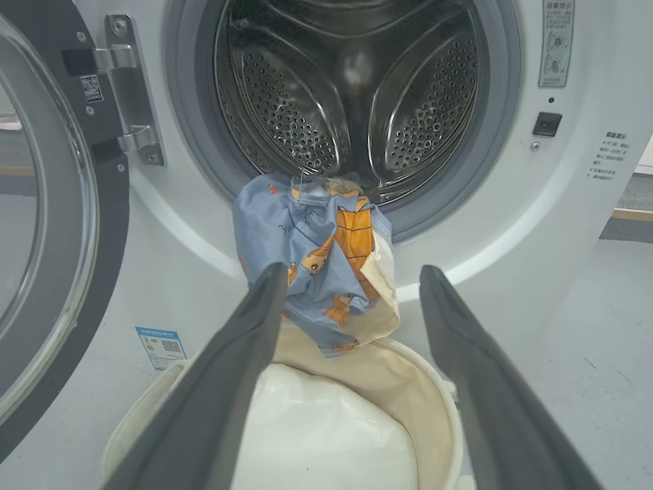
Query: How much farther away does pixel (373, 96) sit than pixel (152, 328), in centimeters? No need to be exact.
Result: 11 cm.
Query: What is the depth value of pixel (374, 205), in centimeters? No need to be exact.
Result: 39 cm.
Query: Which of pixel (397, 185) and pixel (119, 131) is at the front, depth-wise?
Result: Pixel (119, 131).
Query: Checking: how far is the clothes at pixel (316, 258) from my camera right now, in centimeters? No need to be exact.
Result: 35 cm.
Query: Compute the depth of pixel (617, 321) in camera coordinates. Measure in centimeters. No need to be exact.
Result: 72 cm.
